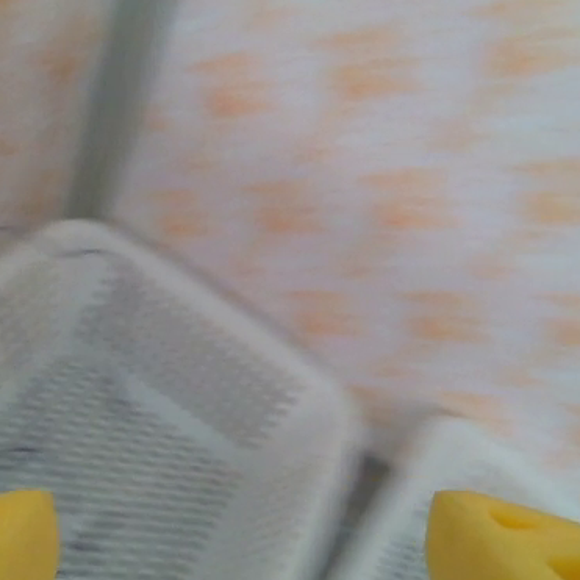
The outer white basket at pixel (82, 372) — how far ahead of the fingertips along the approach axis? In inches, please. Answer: It's 13.4 in.
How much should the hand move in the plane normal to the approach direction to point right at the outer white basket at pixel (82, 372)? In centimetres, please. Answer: It's 12.6 cm to the left and 19.8 cm down in the gripper's frame.
